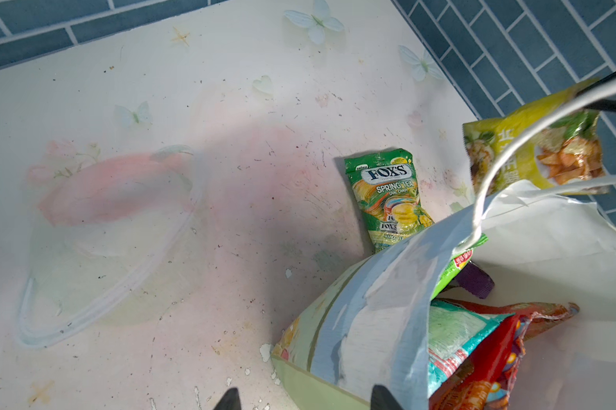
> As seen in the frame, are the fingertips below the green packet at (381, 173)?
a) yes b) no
a
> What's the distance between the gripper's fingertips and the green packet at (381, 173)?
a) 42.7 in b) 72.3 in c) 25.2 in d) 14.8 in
d
